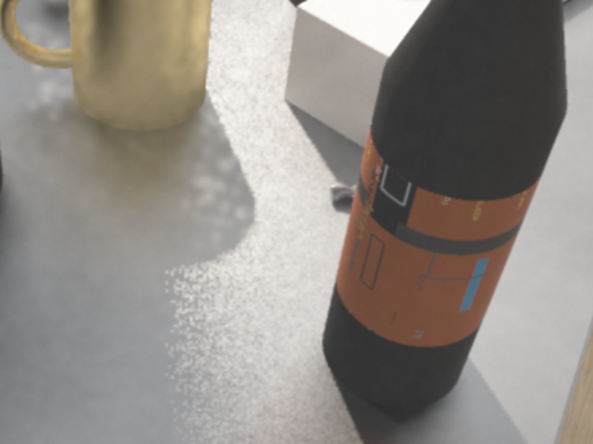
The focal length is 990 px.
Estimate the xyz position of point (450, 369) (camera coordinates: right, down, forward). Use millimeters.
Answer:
(60, 58, 393)

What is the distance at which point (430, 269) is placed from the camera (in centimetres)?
34.5

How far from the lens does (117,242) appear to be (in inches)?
17.61

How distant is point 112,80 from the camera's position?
19.10 inches

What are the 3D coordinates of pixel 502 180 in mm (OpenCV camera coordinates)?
(65, -13, 318)

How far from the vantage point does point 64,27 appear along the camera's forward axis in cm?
56.3

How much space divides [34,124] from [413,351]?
0.238m

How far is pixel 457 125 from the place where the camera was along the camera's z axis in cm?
30.5

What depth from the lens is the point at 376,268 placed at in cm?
35.6

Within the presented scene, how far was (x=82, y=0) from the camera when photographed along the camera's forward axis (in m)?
0.464

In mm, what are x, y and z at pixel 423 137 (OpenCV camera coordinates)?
(39, -26, 312)

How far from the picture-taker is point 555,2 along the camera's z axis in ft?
0.966

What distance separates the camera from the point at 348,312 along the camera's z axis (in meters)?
0.383
